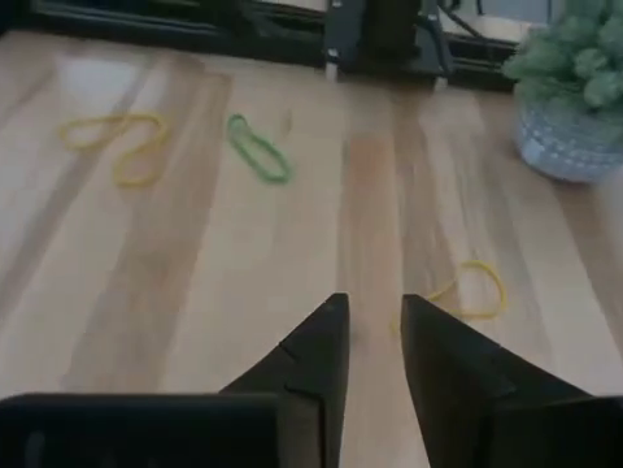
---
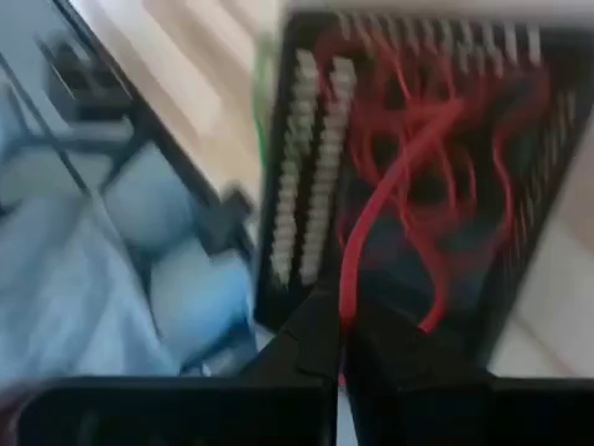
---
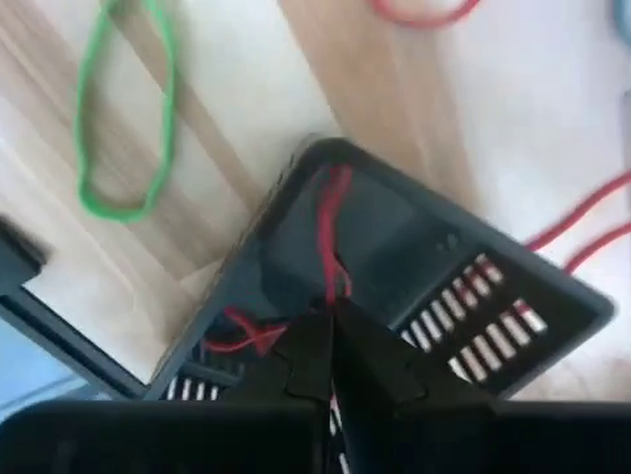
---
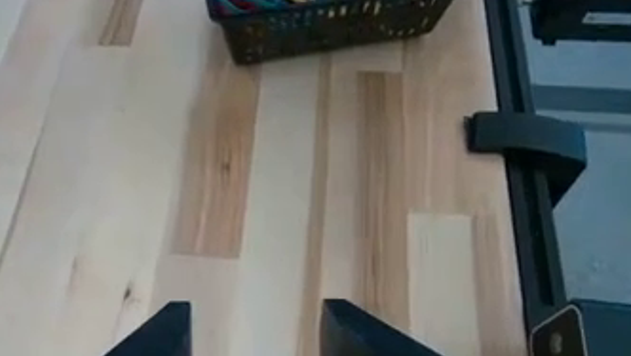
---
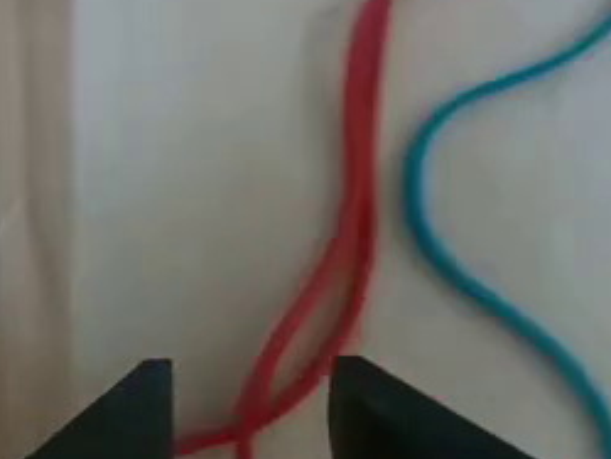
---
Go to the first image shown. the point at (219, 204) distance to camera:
30 cm
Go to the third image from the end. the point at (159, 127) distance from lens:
14 cm
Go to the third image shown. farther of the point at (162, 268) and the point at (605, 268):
the point at (605, 268)
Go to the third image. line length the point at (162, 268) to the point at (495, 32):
15 cm
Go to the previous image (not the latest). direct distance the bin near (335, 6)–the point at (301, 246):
14 cm
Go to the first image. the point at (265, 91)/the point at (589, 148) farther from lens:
the point at (265, 91)
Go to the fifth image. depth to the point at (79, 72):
11 cm
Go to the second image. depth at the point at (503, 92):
16 cm
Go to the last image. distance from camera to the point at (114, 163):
11 cm
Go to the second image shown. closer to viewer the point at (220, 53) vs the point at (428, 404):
the point at (428, 404)
